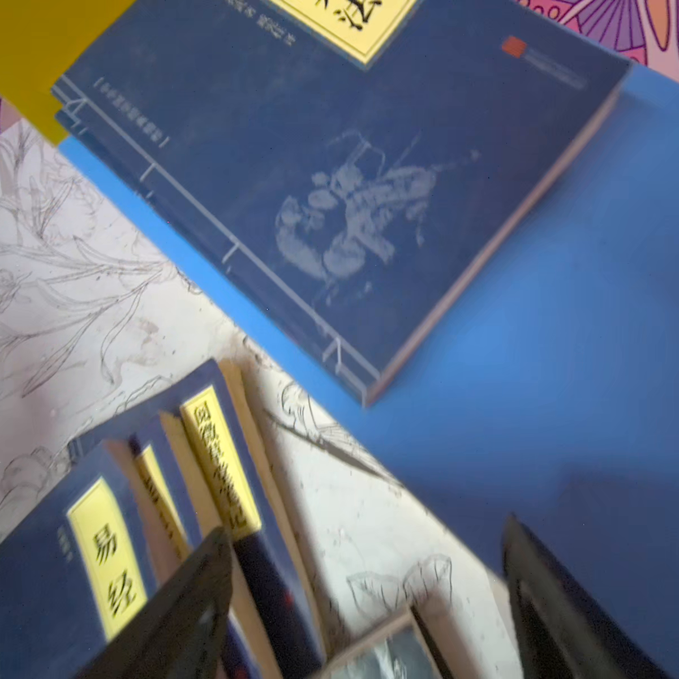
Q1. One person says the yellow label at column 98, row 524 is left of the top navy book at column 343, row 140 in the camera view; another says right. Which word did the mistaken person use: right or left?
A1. right

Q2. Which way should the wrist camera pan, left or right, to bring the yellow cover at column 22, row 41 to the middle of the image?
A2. left

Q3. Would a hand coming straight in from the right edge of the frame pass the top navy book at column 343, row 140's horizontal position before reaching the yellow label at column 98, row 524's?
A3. yes

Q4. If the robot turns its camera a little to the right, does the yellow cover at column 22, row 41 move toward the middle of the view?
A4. no

